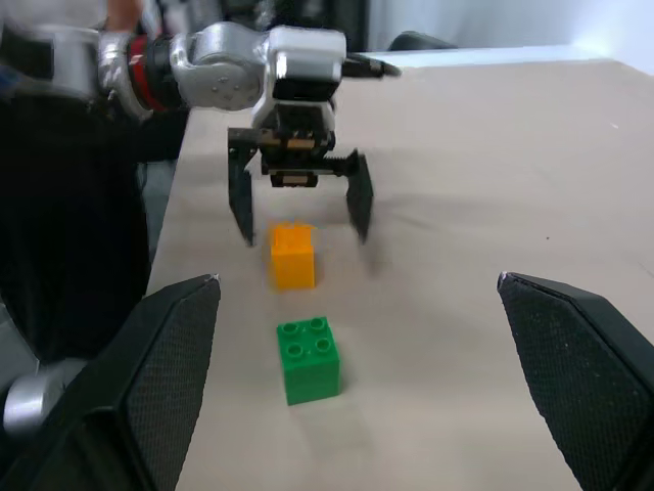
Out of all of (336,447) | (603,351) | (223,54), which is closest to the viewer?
(603,351)

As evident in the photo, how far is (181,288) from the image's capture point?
3.36 inches

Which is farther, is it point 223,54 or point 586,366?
point 223,54

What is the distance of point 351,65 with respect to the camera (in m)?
0.277

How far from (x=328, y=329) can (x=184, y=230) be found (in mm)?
182

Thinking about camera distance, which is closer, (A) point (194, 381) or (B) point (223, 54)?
(A) point (194, 381)

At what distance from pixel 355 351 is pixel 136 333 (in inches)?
7.70

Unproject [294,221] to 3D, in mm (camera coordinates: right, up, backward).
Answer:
(-23, 21, -350)

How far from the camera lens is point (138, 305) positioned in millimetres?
81

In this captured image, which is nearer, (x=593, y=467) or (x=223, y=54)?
(x=593, y=467)

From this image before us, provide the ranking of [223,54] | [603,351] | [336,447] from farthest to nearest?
[223,54], [336,447], [603,351]

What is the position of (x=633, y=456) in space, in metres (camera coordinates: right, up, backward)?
(0.047, -0.032, -0.060)

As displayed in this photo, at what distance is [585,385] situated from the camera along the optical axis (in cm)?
7.0

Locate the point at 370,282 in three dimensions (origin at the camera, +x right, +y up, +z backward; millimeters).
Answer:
(36, -28, -298)

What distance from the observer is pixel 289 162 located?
0.995ft

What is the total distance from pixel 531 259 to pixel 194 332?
307 millimetres

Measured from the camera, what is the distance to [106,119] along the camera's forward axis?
0.316 m

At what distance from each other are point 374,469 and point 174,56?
0.960 feet

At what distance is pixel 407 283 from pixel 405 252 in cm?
3.6

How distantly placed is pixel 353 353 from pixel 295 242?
0.276 feet

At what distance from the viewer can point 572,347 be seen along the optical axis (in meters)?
0.073

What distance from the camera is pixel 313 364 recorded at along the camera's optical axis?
208mm

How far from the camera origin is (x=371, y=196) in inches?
11.75
